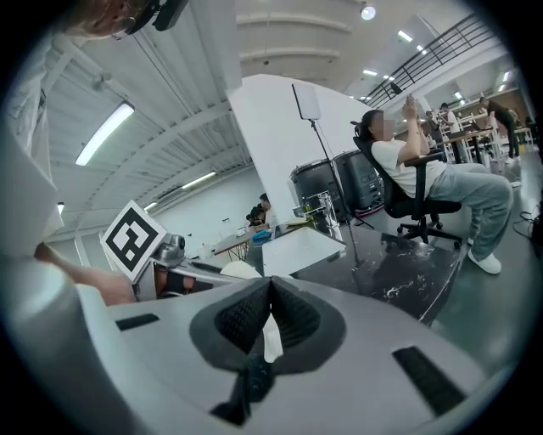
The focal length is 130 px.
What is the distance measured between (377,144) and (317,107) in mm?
815

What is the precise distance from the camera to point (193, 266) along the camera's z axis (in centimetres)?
14.4

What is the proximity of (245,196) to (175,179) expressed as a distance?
224.8cm

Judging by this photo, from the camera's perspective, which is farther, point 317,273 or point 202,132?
point 202,132

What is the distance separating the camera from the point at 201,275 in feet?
0.415

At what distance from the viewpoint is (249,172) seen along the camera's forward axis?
4.149m

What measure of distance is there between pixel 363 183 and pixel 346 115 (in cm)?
178.6

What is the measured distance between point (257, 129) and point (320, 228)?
137.8cm

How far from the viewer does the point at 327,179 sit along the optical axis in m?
1.591

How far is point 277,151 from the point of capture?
143.2cm

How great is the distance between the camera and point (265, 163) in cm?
140.9

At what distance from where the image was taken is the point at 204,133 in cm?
224.9

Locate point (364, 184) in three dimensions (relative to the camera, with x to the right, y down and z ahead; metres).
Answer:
(1.468, -0.484, 1.732)

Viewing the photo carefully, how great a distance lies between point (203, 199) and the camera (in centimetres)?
384.2

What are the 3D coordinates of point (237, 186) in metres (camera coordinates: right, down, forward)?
(-1.115, -0.951, 4.066)

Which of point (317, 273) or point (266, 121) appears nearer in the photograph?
point (317, 273)

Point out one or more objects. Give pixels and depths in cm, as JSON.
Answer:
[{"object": "white soap dish", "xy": [241, 270], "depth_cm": 17.4}]

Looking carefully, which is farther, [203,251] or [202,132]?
[203,251]
